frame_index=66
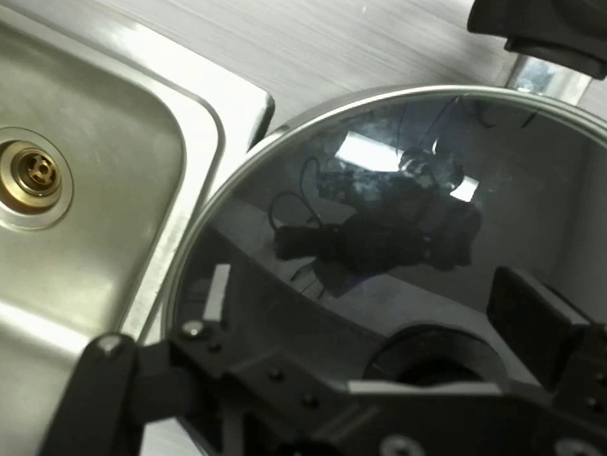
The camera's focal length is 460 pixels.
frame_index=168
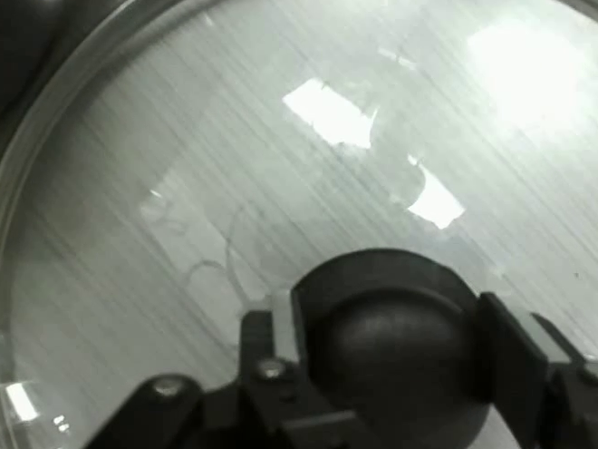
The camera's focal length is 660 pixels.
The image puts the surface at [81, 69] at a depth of 21cm.
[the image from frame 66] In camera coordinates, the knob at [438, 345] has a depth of 19cm.
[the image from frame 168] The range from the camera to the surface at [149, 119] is 21cm.
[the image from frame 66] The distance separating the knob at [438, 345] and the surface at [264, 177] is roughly 10cm.
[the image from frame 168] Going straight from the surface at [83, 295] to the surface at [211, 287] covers 4cm.
